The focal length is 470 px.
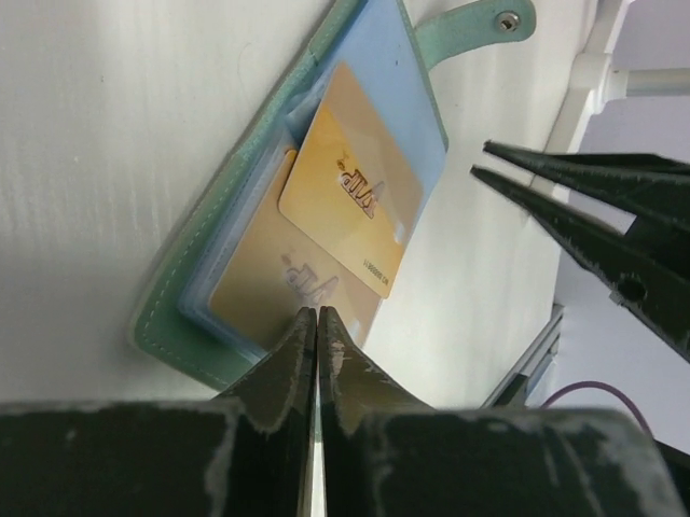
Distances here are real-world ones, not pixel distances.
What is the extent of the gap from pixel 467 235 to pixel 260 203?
198 millimetres

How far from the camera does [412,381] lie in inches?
10.52

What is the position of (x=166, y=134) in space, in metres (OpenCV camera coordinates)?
(-0.044, -0.030, 0.111)

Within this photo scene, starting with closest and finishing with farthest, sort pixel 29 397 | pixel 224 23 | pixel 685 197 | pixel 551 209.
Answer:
1. pixel 29 397
2. pixel 224 23
3. pixel 685 197
4. pixel 551 209

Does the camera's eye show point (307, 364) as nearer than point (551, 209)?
Yes

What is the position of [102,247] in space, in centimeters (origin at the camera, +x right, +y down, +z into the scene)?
(-5.5, -0.3, 10.3)

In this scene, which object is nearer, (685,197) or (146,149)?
(146,149)

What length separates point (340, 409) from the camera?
0.072 meters

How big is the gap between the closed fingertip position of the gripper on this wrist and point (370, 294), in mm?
42

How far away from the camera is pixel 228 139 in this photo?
0.416 feet

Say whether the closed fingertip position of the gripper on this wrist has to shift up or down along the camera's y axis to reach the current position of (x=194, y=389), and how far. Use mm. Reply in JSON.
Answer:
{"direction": "down", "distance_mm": 18}

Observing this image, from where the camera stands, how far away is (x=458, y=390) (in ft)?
1.120

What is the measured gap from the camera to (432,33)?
0.670ft

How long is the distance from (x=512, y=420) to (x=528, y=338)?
0.514 m

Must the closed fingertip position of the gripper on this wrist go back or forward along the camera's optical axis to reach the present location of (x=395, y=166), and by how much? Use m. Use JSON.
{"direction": "forward", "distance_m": 0.036}

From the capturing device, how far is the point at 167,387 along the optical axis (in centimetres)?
12.3

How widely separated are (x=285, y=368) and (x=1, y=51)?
7.9 centimetres

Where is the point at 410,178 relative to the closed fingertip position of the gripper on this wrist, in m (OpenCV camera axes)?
(0.036, -0.053, 0.049)

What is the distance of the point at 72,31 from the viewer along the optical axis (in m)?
0.090

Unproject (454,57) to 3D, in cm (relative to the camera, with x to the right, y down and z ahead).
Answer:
(5.5, -10.2, 23.7)

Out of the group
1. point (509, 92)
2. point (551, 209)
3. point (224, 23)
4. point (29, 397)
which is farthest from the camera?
point (509, 92)

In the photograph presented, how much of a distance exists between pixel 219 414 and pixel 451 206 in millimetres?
246

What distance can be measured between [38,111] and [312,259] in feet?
0.280

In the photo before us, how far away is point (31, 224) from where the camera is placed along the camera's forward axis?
90 millimetres

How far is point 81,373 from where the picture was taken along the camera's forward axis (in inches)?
4.08

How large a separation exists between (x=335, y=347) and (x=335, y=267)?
0.060 meters

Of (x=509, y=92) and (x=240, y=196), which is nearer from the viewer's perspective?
(x=240, y=196)
